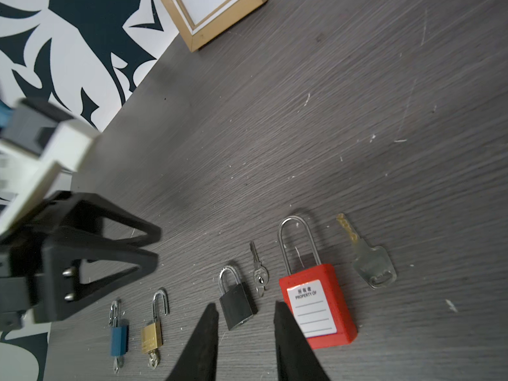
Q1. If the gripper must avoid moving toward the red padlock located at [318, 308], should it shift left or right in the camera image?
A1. Left

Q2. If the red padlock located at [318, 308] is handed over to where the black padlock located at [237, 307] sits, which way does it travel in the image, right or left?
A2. Left

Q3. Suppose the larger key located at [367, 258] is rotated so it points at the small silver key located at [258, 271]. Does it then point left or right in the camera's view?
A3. Left

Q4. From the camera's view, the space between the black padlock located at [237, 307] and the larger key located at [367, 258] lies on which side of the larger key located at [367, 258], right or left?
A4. Left

